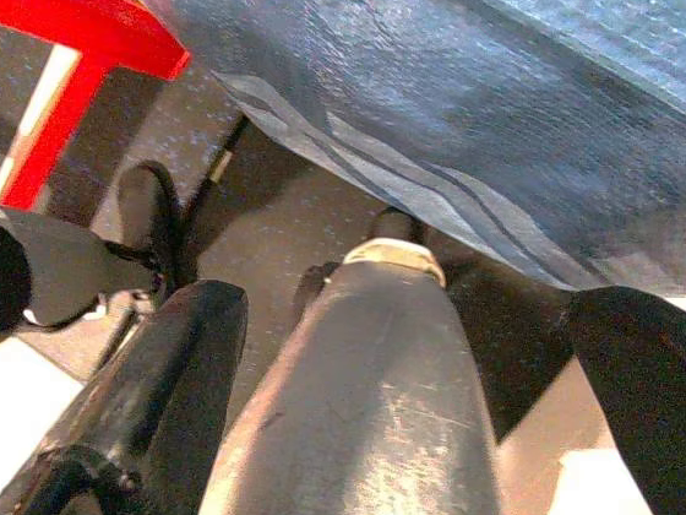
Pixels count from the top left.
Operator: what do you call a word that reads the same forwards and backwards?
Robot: a palindrome
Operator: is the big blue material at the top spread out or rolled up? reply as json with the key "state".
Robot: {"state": "spread out"}
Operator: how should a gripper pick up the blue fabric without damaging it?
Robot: pinch it gently and lift slowly
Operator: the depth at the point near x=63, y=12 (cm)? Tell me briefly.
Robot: Roughly 38.8 cm.
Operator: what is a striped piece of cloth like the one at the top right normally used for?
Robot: cloth like that is normally used for making clothes or covering things.
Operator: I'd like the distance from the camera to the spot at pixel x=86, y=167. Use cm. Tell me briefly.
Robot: 60.4 cm from the camera.
